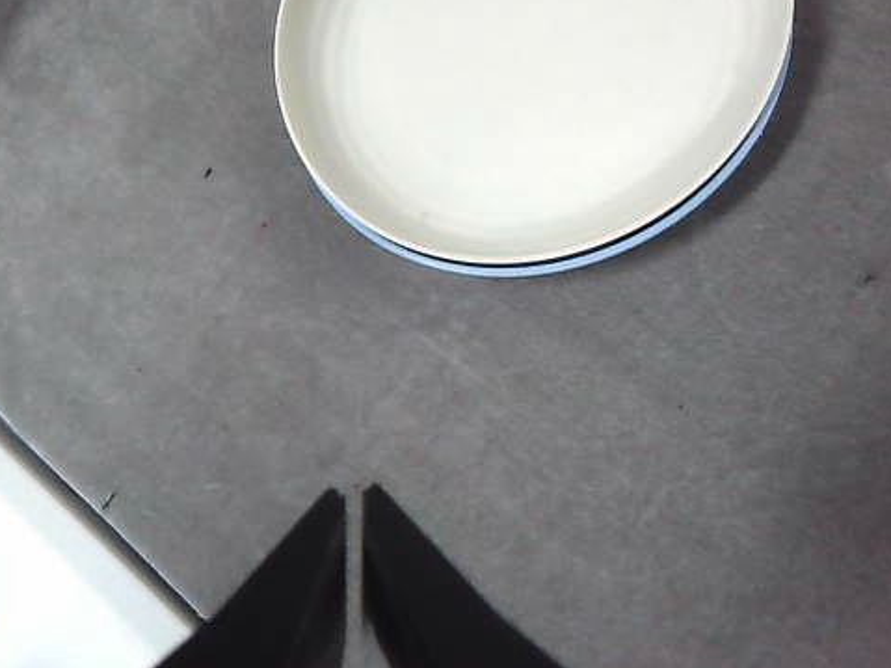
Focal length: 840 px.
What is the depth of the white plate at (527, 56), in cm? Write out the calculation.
Real span ≈ 19.7 cm
Edge pixels: (276, 67), (782, 67)
Span in the image = 782 - 276 = 506 px
Depth = focal length * real span / span in the image = 840 * 19.7 / 506 = 32.7 cm
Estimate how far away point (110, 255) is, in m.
0.41
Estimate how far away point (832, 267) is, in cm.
30.3
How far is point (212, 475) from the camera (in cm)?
35.8
